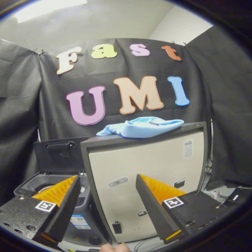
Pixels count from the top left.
Operator: Which of point column 179, row 58 and the washing machine at column 46, row 185 is at the greater distance from the camera?
Robot: point column 179, row 58
Operator: depth from camera for point column 42, row 158
Report lengths in centimeters. Roughly is fine. Digits only.
Robot: 49
Operator: Which object lies further away from the lens, point column 63, row 165 or the beige cabinet at column 148, row 172?
Robot: point column 63, row 165
